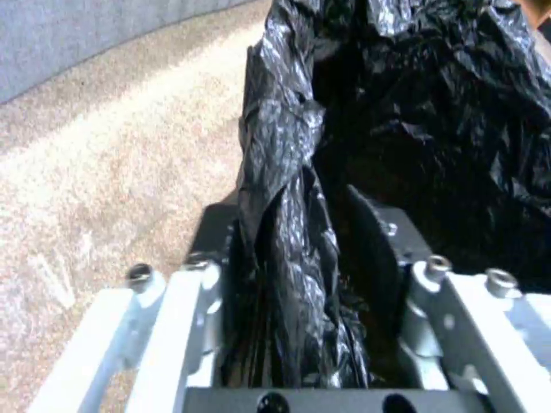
Prompt: I wonder if the point at 74,58 is further away from the camera than the point at 241,17.
1: No
2: Yes
Response: 1

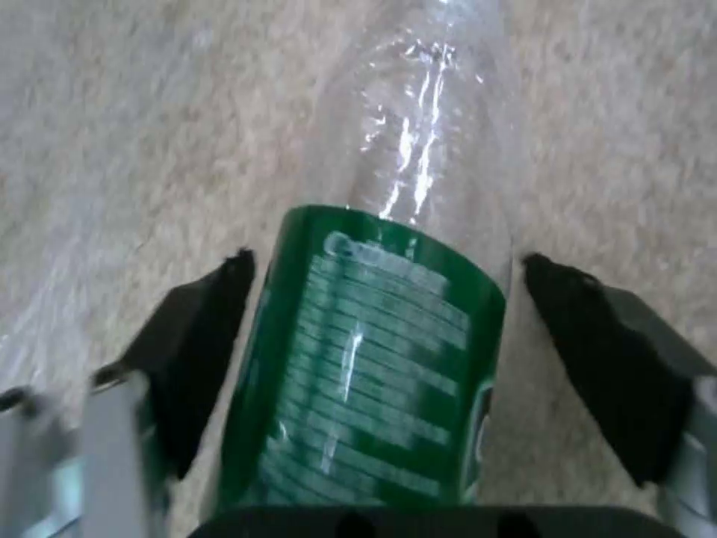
Prompt: I wonder if the point at 564,443 is further away from the camera than the point at 255,79.
1: No
2: Yes
Response: 1

